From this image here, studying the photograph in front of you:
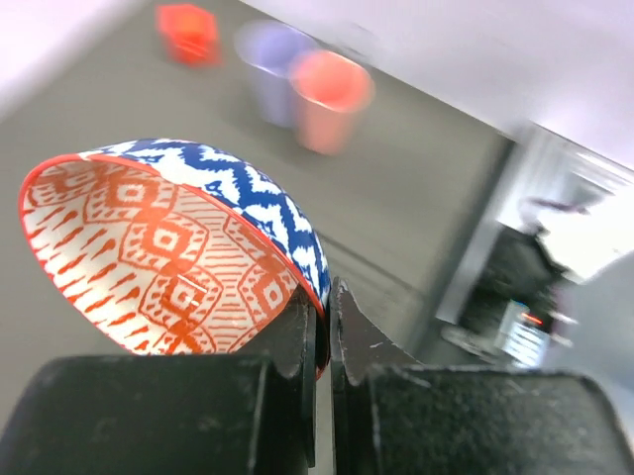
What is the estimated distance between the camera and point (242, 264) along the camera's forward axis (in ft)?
0.59

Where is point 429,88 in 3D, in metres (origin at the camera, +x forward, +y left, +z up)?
(0.677, -0.189, 0.263)

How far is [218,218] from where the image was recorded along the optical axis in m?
0.17

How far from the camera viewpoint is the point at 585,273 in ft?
1.27

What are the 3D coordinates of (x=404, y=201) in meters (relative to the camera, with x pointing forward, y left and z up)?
(0.592, -0.126, 0.056)

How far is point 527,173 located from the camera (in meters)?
0.62

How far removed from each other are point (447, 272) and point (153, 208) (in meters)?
0.47

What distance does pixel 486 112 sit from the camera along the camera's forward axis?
2.173ft

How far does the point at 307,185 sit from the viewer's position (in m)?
0.59

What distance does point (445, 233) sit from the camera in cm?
57.6

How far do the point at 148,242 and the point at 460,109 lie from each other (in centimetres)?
63.4

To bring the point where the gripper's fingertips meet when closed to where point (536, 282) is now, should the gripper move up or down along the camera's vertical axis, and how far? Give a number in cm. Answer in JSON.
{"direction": "down", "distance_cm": 2.9}

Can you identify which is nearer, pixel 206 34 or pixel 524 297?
pixel 524 297

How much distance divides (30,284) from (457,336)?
1.876 feet

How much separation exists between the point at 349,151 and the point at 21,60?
1.730 ft

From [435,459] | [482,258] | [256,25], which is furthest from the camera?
[256,25]

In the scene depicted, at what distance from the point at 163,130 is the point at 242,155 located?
0.13 m

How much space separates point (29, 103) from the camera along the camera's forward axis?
615 millimetres

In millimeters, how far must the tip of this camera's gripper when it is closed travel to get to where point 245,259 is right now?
47

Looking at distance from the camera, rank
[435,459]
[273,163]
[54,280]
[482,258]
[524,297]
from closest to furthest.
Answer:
[435,459], [54,280], [524,297], [482,258], [273,163]

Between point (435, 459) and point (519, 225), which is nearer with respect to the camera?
point (435, 459)

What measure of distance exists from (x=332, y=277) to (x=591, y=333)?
369 millimetres

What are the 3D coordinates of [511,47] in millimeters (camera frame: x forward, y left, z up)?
(562, -279, 281)

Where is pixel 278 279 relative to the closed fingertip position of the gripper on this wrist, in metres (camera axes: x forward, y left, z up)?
(0.024, 0.020, 0.001)

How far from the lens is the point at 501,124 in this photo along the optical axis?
2.176 ft

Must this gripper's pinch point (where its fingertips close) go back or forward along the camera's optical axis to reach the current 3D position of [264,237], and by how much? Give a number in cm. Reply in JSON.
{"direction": "back", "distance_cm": 4.6}

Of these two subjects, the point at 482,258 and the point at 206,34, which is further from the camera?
the point at 206,34
